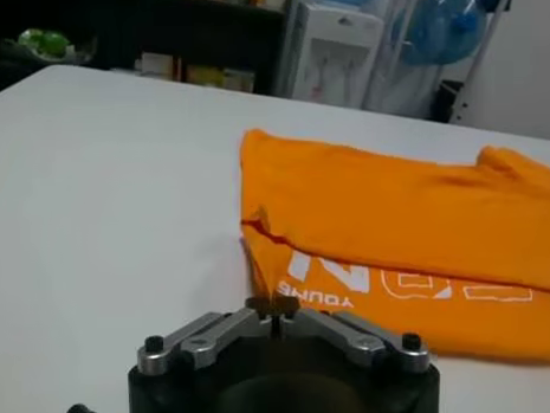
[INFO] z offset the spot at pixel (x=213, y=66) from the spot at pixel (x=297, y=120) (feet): 4.1
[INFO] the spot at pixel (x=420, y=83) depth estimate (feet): 6.5
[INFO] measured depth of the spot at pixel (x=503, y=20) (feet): 6.1
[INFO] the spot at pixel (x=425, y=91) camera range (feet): 6.6
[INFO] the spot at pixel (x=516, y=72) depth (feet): 6.5
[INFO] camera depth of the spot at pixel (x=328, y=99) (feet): 5.4
